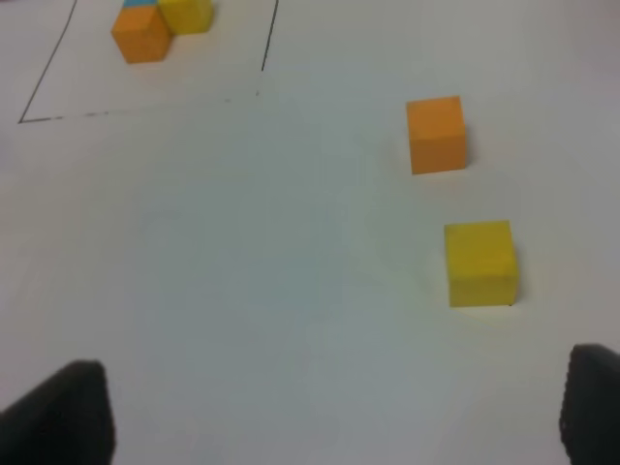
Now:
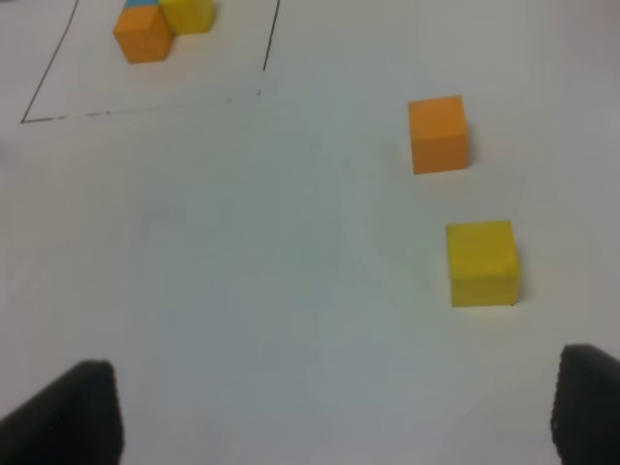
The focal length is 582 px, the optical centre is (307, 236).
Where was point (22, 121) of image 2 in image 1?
[20, 121]
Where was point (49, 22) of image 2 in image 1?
[48, 22]
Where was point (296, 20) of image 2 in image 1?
[295, 20]
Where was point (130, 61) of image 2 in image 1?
[128, 61]
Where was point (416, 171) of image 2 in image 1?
[414, 172]
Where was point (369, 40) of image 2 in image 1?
[368, 40]
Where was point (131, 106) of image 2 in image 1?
[129, 106]
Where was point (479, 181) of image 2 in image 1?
[477, 182]
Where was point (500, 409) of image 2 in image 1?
[498, 410]
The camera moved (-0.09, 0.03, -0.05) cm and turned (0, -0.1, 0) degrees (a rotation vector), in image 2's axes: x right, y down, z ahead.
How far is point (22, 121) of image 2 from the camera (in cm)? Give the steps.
Match in image 1: (20, 121)
Lens distortion: small
With the camera's turn undone = (20, 121) rotated by (0, 0.1, 0) degrees = (21, 121)
Shift in x = 21 - 22 = -1 px, too small to triangulate
Depth by eye ≈ 60.5 cm
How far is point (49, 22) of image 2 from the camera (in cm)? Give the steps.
Match in image 1: (48, 22)
Lens distortion: small
With the camera's turn undone = (48, 22) rotated by (0, 0.1, 0) degrees = (49, 22)
Shift in x = 49 - 49 = 0 px, too small to triangulate
Depth by eye ≈ 71.5 cm
